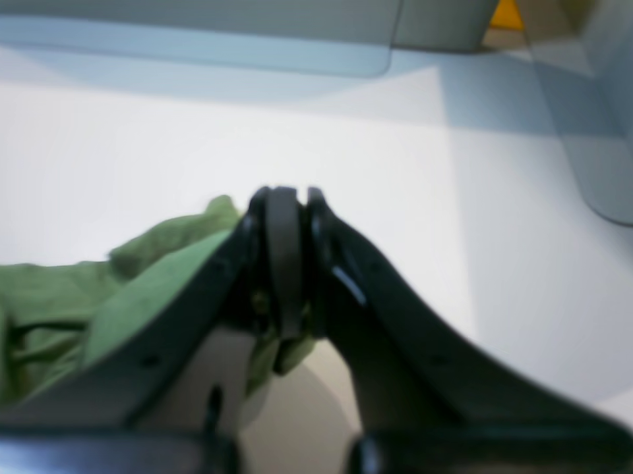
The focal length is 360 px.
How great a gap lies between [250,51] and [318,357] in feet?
1.24

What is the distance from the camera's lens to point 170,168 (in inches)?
14.09

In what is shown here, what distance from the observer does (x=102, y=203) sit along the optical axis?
33.6 centimetres

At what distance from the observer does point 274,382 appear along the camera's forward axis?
0.849 ft

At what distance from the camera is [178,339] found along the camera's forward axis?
0.06 metres

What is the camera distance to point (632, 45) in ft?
1.21

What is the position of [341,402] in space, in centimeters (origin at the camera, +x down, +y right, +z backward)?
(11.6, 1.7, -25.3)

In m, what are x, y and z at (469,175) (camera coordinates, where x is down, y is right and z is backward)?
(-0.059, 0.146, -0.354)

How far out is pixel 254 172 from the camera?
0.35m

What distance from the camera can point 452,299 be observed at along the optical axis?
292 millimetres

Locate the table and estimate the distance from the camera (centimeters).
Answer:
[339,132], 38.2 centimeters

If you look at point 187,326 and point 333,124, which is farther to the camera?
point 333,124

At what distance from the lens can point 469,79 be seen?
42.2cm

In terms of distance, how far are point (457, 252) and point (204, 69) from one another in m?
0.35

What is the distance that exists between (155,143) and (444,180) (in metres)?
0.30

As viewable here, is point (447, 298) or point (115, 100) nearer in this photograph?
point (447, 298)

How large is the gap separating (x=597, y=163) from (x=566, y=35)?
212mm
